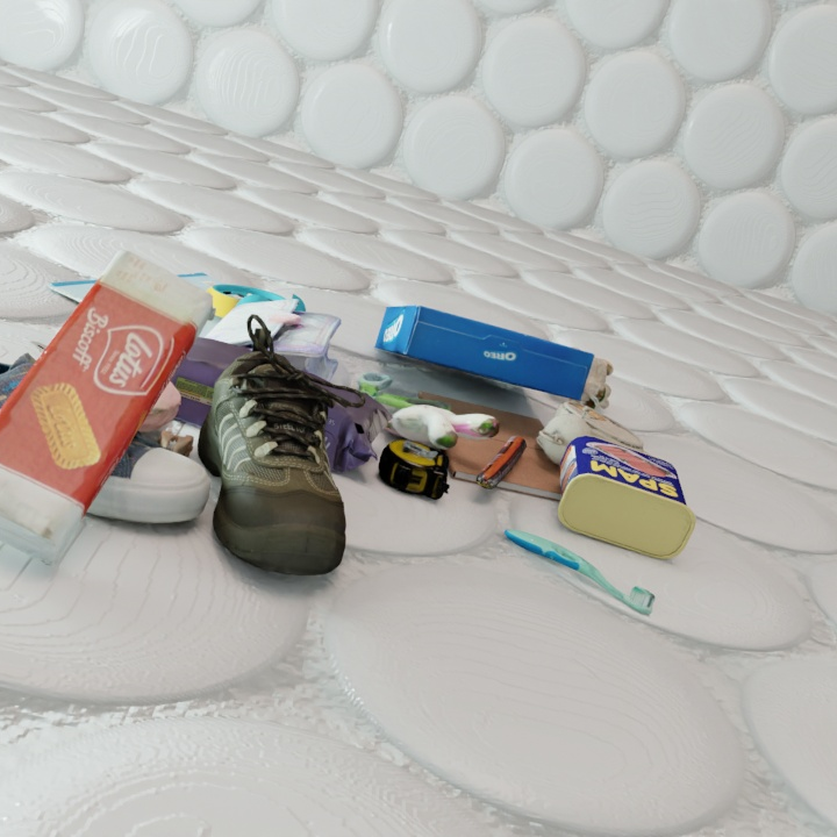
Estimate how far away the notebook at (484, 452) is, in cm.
107.4
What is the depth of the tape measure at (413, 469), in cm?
91.6
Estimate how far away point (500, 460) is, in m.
0.977
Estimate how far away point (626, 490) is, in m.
0.930
